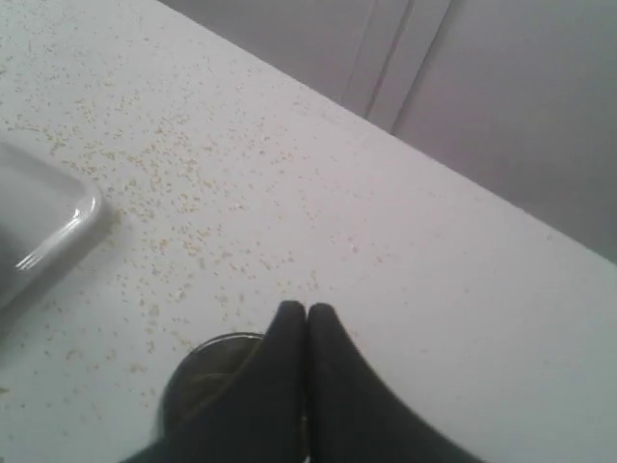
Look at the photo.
Is the distance from the camera to point x=348, y=349 smaller than the distance from the camera to point x=40, y=111? Reply YES or NO.
YES.

